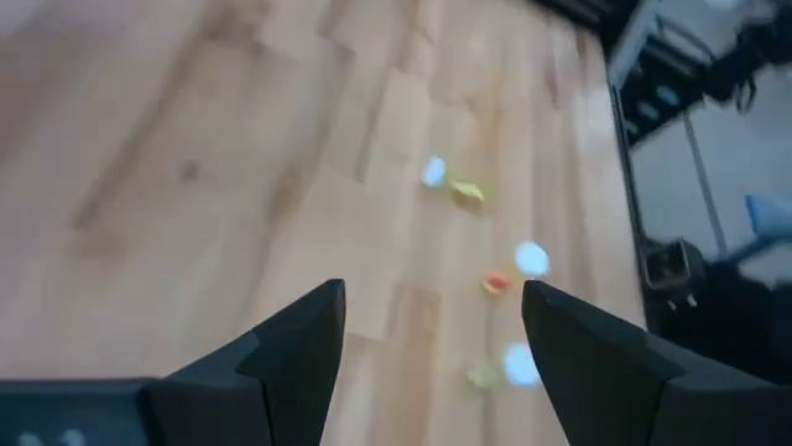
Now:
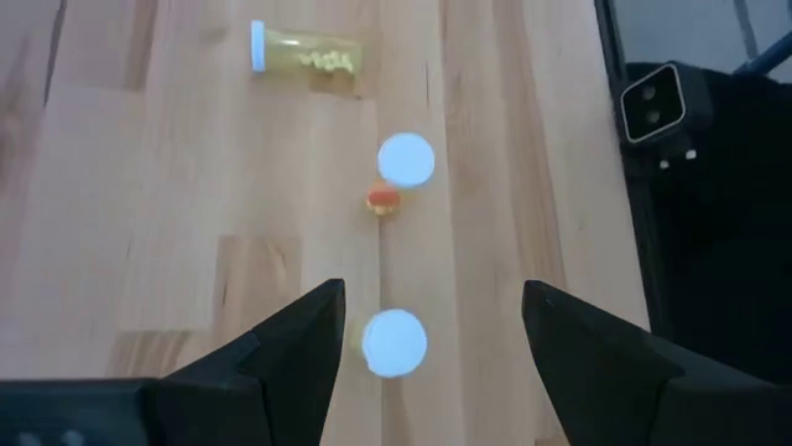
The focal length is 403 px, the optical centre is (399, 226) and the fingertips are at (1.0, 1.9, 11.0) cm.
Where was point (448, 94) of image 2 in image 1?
[534, 225]
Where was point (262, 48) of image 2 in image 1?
[437, 174]
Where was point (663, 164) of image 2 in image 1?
[673, 307]
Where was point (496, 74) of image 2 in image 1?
[564, 220]
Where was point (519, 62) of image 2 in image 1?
[578, 216]
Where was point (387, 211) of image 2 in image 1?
[496, 291]
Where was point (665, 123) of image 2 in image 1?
[675, 278]
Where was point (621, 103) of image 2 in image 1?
[644, 260]
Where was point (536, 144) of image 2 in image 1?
[587, 272]
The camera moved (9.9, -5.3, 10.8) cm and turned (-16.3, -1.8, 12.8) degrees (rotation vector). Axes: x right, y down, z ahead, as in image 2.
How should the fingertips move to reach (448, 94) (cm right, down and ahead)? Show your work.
Same point in image 1: (534, 225)
Lens distortion: small
Corrected for the turn = (534, 225) rotated by (16.3, 1.8, -12.8) degrees = (539, 73)
Shift in x = 539 - 448 = 91 px
Pixels from centre = 539 - 399 = 140 px
Depth = (focal length × move right - pixels from centre × move ahead) / shift = (403 × 9.9 - 140 × 10.8) / 91 = (3989.7 - 1512) / 91 = 2477.7 / 91 = 27.2 cm
Right of the camera = (x - centre x) × depth / focal length = (448 - 399) × 27.2 / 403 = 3.3 cm
Down from the camera = (y - centre y) × depth / focal length = (94 - 226) × 27.2 / 403 = -8.9 cm
From the fingertips = (right, down, depth) - fingertips = (3.3, -8.9, 27.2) - (1.0, 1.9, 11.0) = (2.3, -10.8, 16.2) cm
Would the fingertips close on that exact spot? no
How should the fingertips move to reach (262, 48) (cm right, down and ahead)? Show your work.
Same point in image 1: (437, 174)
Lens distortion: small
Corrected for the turn = (437, 174) rotated by (16.3, 1.8, -12.8) degrees = (426, 41)
Shift in x = 426 - 262 = 164 px
Pixels from centre = 426 - 399 = 27 px
Depth = (focal length × move right - pixels from centre × move ahead) / shift = (403 × 9.9 - 27 × 10.8) / 164 = (3989.7 - 291.6) / 164 = 3698.1 / 164 = 22.5 cm
Right of the camera = (x - centre x) × depth / focal length = (262 - 399) × 22.5 / 403 = -7.6 cm
Down from the camera = (y - centre y) × depth / focal length = (48 - 226) × 22.5 / 403 = -9.9 cm
From the fingertips = (right, down, depth) - fingertips = (-7.6, -9.9, 22.5) - (1.0, 1.9, 11.0) = (-8.6, -11.8, 11.5) cm
Would the fingertips close on that exact spot? no
